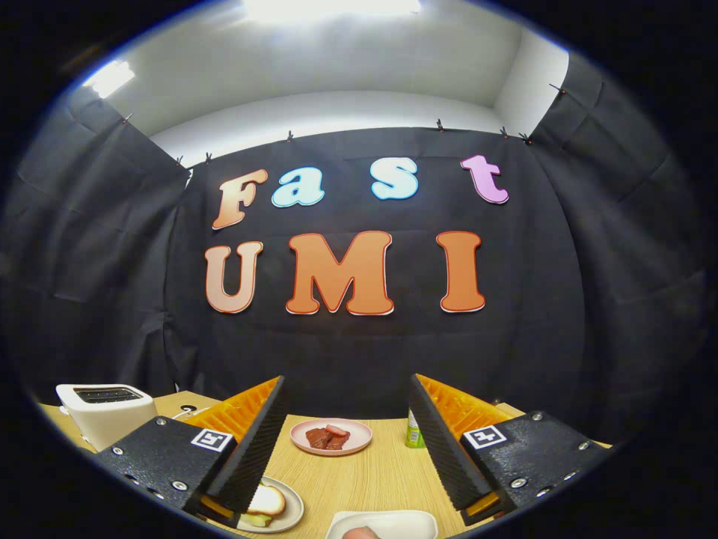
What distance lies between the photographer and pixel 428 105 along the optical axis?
114.4 centimetres

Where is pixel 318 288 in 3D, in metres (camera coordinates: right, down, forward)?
(-0.140, 0.074, 0.831)

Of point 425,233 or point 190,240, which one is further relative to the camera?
point 190,240

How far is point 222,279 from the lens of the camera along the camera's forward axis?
92.2 centimetres

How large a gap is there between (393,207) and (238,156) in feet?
3.171

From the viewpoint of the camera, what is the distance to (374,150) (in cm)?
99.3

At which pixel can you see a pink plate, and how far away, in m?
(343,449), 0.380 m

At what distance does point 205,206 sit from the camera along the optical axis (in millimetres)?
1064

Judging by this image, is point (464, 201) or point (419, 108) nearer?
point (464, 201)

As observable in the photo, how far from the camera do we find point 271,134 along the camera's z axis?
46.72 inches

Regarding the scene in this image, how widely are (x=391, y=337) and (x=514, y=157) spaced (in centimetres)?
111.3

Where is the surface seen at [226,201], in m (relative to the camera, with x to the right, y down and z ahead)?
(-0.641, -0.392, 1.037)

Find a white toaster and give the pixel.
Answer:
(104,412)

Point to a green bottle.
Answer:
[414, 433]

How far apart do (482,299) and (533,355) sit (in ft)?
1.075

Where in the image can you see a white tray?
(388, 522)

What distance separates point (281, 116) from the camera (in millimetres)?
1234

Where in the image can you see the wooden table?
(373, 471)

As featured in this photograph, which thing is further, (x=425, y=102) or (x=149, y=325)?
(x=425, y=102)

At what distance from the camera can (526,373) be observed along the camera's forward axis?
0.651 m

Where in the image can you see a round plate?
(292, 515)

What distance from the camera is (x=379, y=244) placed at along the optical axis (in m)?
0.835

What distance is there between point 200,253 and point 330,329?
2.481ft
